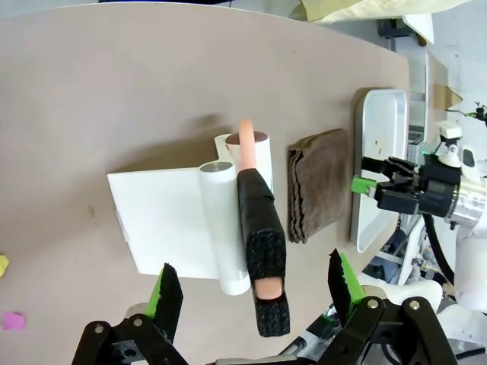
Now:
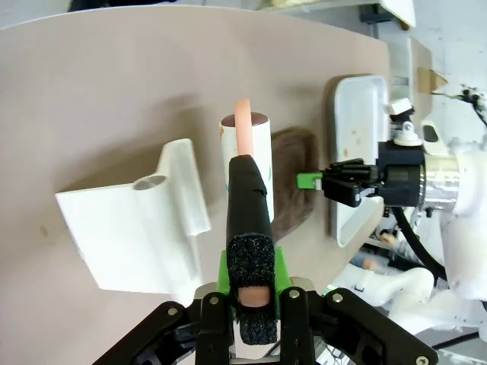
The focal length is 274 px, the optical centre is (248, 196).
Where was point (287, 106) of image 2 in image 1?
[320, 112]
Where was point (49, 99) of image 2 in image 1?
[109, 82]
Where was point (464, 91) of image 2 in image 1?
[478, 109]
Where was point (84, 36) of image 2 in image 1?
[147, 27]
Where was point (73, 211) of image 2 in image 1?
[125, 192]
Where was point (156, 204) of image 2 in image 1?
[222, 188]
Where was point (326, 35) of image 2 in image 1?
[355, 48]
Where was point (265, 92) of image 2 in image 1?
[302, 98]
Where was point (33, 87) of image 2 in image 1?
[95, 68]
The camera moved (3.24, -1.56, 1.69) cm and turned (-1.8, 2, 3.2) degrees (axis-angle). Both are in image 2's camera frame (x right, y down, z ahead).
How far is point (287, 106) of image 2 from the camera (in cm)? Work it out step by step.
In image 1: (320, 112)
Lens distortion: too large to triangulate
Depth ≈ 38.3 cm
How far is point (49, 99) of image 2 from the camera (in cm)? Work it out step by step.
In image 1: (109, 82)
Lens distortion: too large to triangulate
Depth ≈ 16.6 cm
